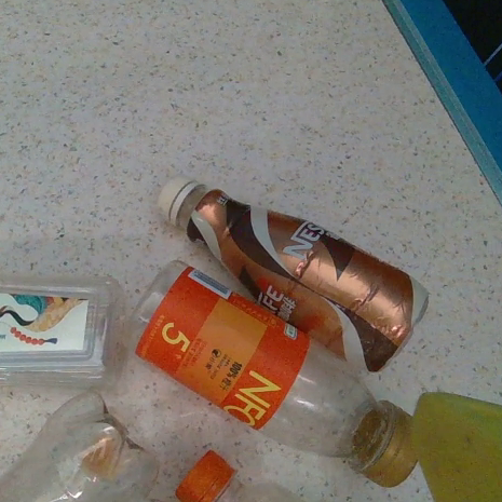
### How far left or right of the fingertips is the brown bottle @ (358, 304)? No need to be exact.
Close to 8 cm right.

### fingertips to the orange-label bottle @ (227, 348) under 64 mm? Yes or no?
no

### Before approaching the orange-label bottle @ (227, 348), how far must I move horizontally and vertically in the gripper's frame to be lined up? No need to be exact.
You'd move 1 cm right and 6 cm down.

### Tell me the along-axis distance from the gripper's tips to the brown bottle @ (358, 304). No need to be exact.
Something like 11 cm.

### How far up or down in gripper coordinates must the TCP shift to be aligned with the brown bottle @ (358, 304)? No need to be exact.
It's 4 cm down in the gripper's frame.

